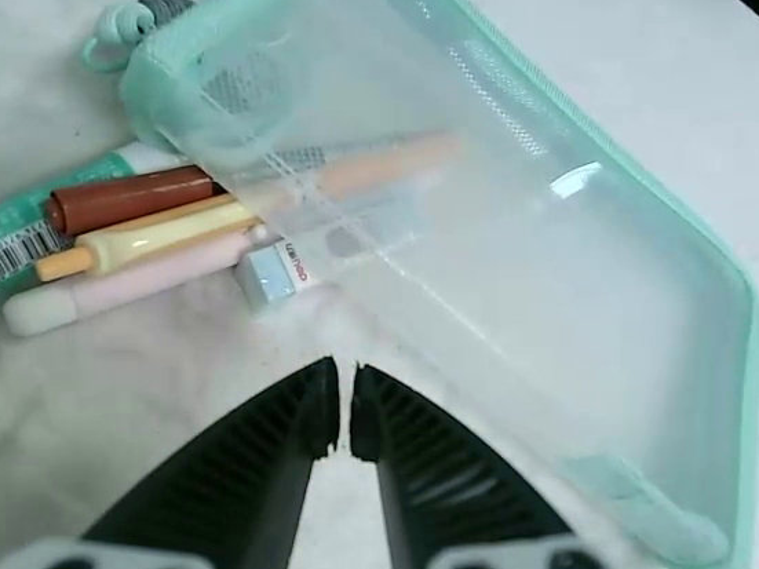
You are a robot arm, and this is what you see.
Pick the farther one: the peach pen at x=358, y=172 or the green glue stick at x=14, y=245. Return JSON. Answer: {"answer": "peach pen"}
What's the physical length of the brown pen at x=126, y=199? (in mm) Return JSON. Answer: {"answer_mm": 40}
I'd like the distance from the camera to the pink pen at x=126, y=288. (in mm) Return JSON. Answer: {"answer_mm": 156}
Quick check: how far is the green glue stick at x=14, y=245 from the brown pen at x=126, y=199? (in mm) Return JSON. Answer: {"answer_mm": 28}
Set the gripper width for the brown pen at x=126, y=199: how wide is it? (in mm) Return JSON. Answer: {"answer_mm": 11}
